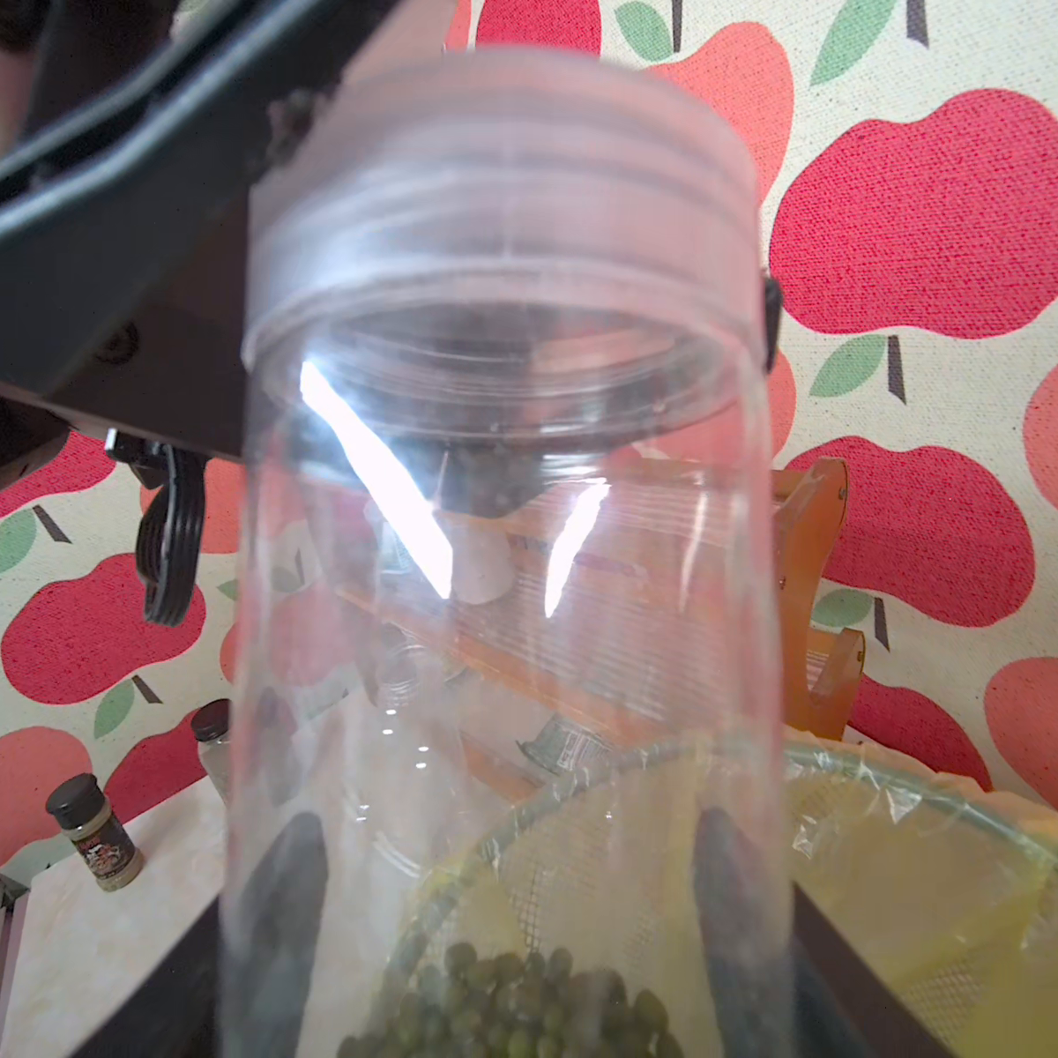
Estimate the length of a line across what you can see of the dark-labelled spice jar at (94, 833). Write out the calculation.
True span: about 11.2 cm
Opposite edges: (64, 783), (125, 884)
Span in pixels = sqrt((125 - 64)^2 + (884 - 783)^2) = 118 px
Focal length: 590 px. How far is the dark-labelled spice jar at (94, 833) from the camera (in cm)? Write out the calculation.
Distance = focal length * true span / span in pixels = 590 * 11.2 / 118 = 56.0 cm
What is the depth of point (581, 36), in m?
0.532
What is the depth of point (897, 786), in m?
0.191
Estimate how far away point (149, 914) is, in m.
0.544
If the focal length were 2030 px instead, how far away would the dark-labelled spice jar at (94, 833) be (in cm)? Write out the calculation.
Distance = focal length * true span / span in pixels = 2030 * 11.2 / 118 = 192.7 cm
